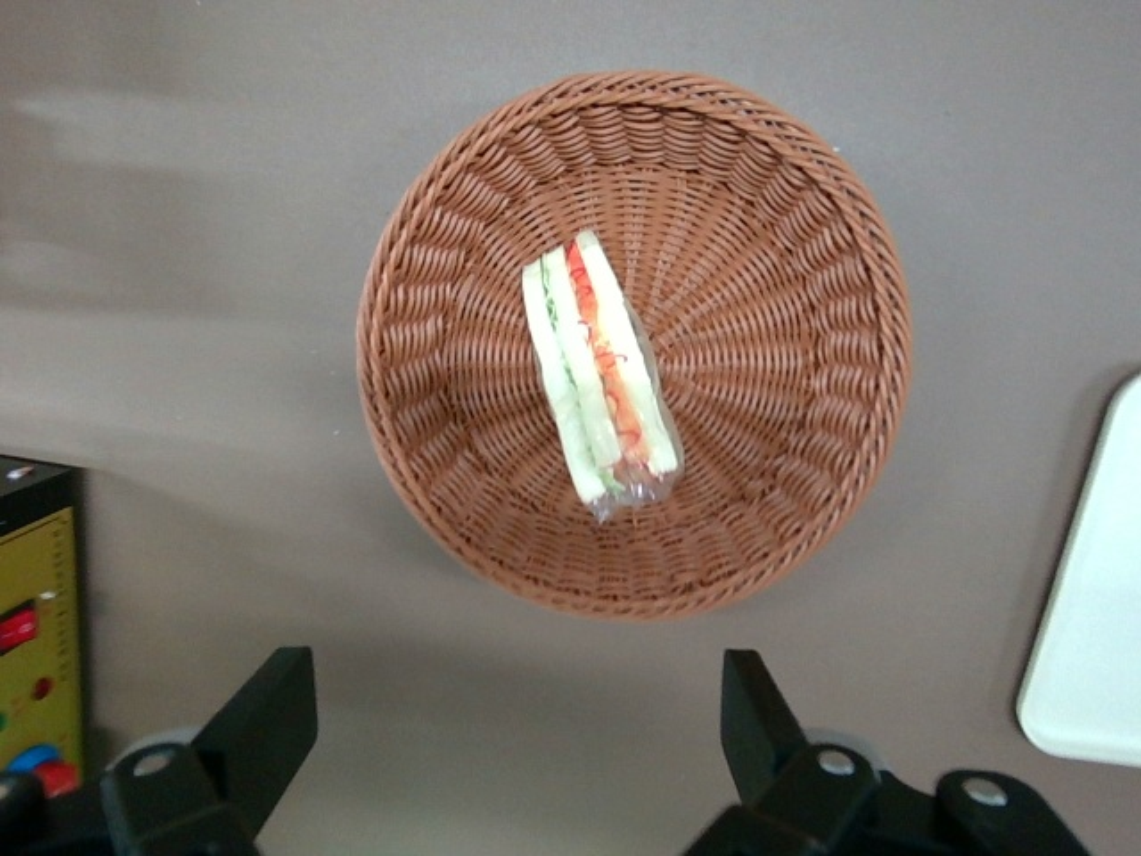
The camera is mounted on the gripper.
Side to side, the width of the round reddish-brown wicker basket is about 289 millimetres.
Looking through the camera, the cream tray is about 447 millimetres away.
